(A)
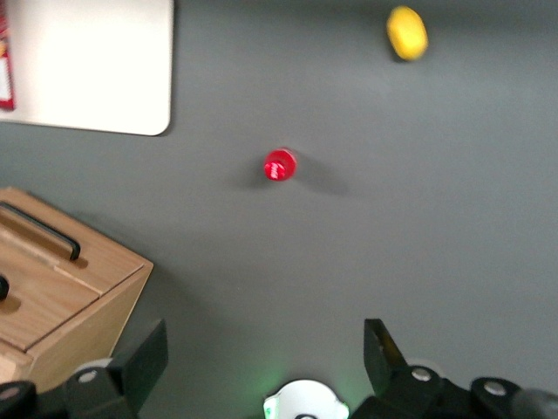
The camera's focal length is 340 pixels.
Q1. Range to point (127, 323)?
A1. 75.9 centimeters

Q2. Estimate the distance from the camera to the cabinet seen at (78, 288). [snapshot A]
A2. 54.0 centimeters

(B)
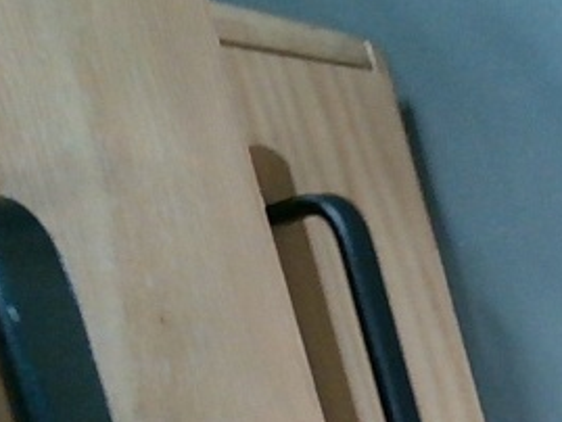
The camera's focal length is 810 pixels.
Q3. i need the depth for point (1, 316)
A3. 12.0 centimeters

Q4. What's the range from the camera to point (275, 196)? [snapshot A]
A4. 66.8 centimeters

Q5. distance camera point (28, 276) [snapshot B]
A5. 12.5 centimeters

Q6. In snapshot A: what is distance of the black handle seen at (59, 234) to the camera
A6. 59.3 centimeters

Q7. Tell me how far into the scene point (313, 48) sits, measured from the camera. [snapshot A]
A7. 60.2 centimeters

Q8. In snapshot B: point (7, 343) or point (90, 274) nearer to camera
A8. point (7, 343)

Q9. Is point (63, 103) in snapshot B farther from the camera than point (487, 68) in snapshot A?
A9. no

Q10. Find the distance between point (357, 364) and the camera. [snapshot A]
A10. 74.1 centimeters

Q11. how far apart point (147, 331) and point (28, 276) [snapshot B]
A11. 6.7 centimeters

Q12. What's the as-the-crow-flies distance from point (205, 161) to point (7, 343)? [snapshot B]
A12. 11.1 centimeters

